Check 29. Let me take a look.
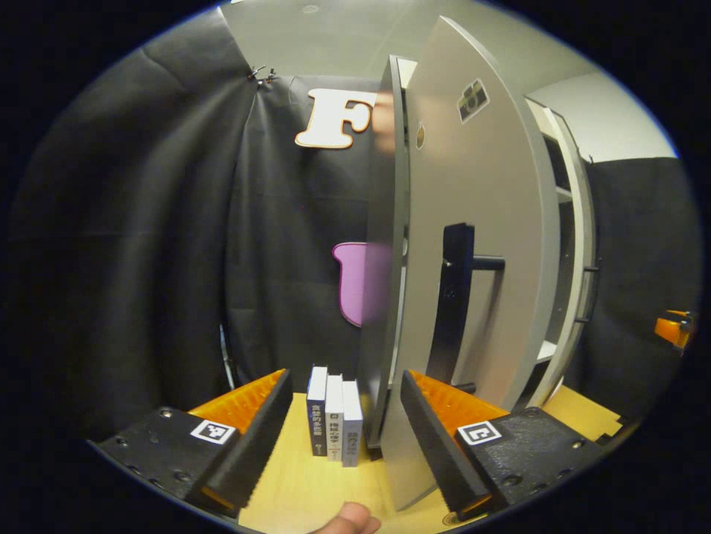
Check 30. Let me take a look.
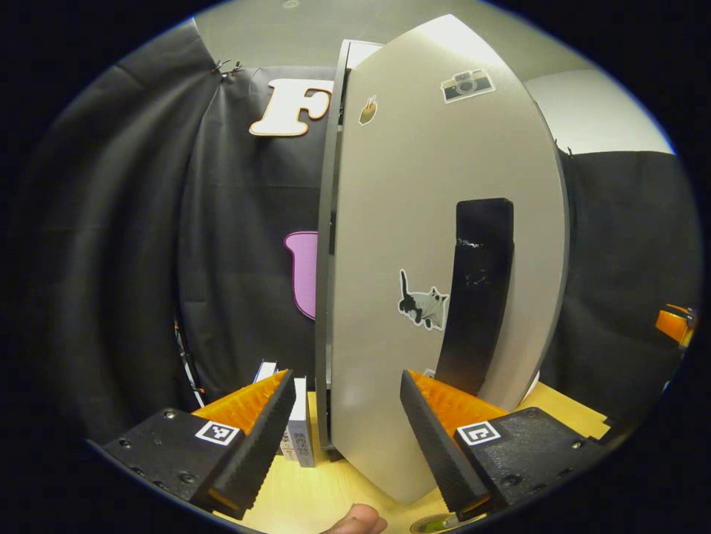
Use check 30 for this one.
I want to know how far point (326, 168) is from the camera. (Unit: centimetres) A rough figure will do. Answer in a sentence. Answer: Its depth is about 28 cm.
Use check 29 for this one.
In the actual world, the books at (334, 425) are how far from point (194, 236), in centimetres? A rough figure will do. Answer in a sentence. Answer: It's about 55 cm.
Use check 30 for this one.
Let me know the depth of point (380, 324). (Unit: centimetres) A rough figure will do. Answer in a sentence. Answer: It's 22 cm away.
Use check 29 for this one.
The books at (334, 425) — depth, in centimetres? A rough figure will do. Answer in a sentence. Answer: That's 37 cm.
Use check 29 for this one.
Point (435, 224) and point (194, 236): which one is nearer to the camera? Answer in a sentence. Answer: That would be point (435, 224).
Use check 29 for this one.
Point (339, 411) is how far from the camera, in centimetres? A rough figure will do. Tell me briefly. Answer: Roughly 37 cm from the viewpoint.
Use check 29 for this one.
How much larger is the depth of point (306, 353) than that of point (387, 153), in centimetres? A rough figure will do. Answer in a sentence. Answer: Depth difference is 35 cm.
